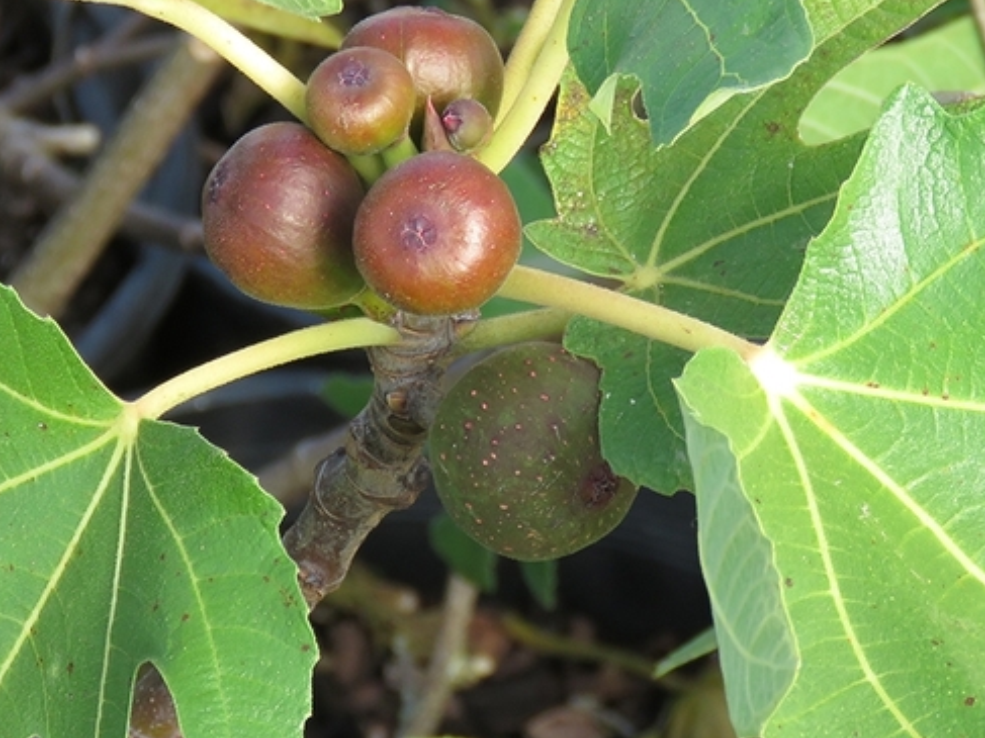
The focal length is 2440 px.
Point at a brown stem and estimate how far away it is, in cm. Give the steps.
Location: (375, 455)
Edge pixels: (306, 601), (443, 318)
Span in the image = sqrt((443 - 306)^2 + (601 - 318)^2) = 314 px
Physical span: about 5.9 cm
Depth = focal length * physical span / span in the image = 2440 * 5.9 / 314 = 45.8 cm
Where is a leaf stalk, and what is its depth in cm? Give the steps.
Location: (261, 360)
Edge pixels: (130, 405), (387, 324)
Span in the image = sqrt((387 - 130)^2 + (405 - 324)^2) = 269 px
Physical span: about 4.8 cm
Depth = focal length * physical span / span in the image = 2440 * 4.8 / 269 = 43.5 cm
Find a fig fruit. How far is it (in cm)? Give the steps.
Location: (526, 453)
Edge pixels: (498, 352), (557, 557)
Span in the image = sqrt((557 - 498)^2 + (557 - 352)^2) = 213 px
Physical span: about 4.0 cm
Depth = focal length * physical span / span in the image = 2440 * 4.0 / 213 = 45.8 cm
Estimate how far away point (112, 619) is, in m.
0.432
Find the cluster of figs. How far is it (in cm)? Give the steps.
Location: (421, 263)
Edge pixels: (320, 65), (571, 550)
Span in the image = sqrt((571 - 320)^2 + (550 - 65)^2) = 546 px
Physical span: about 9.5 cm
Depth = focal length * physical span / span in the image = 2440 * 9.5 / 546 = 42.5 cm
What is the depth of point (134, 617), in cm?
43.1
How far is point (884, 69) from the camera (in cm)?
61.2
